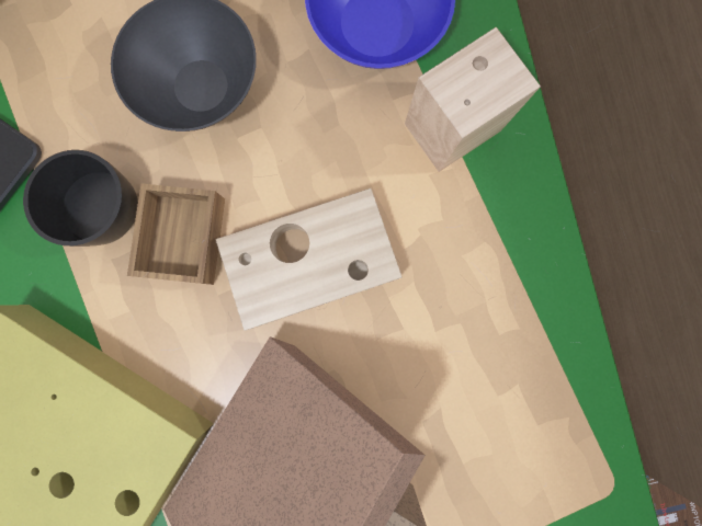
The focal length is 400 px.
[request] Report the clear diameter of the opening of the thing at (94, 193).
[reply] ~6.6 centimetres.
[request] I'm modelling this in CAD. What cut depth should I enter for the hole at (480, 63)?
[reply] ~0.6 centimetres.
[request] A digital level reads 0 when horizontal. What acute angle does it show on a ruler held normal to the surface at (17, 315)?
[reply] ~1 deg.
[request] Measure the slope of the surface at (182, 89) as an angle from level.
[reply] ~0 deg.
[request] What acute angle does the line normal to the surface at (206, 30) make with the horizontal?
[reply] ~44 deg.
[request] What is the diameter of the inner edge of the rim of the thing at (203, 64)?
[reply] ~10.6 centimetres.
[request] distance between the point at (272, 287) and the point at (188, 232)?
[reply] ~8.8 centimetres.
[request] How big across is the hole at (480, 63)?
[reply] ~1.0 centimetres.
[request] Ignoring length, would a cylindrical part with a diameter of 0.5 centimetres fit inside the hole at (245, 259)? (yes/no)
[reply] Yes.
